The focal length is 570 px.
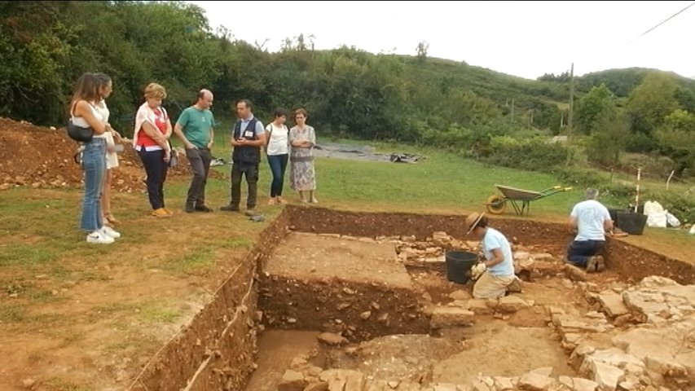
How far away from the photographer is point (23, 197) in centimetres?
839

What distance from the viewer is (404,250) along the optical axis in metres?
9.66

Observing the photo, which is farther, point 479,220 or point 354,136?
point 354,136

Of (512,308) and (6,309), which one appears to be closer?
(6,309)

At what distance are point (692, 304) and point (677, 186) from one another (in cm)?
790

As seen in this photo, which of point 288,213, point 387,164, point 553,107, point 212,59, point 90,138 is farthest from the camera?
point 553,107

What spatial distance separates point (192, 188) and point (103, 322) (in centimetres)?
428

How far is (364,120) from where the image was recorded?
32.4 metres

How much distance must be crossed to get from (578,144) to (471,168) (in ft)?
15.6

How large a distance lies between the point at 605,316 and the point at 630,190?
8256 mm

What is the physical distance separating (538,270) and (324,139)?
21991 millimetres

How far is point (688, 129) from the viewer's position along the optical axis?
1603 centimetres

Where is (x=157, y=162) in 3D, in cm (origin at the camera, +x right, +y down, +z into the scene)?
(-244, -42, 738)

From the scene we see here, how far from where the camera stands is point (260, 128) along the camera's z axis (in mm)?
8578

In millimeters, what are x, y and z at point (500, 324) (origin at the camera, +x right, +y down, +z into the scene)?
(1867, 1574, 7008)

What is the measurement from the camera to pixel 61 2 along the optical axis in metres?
2.15

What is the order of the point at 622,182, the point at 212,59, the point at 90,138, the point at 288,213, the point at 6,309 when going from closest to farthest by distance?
the point at 6,309
the point at 90,138
the point at 288,213
the point at 622,182
the point at 212,59

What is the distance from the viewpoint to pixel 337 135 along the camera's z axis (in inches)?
1270

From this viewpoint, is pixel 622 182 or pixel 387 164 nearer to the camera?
pixel 622 182

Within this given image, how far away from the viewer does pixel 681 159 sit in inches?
587

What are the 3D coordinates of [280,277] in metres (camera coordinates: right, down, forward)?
(-0.83, 1.02, 7.14)

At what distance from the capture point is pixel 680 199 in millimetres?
11984

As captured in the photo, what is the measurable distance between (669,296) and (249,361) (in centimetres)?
492
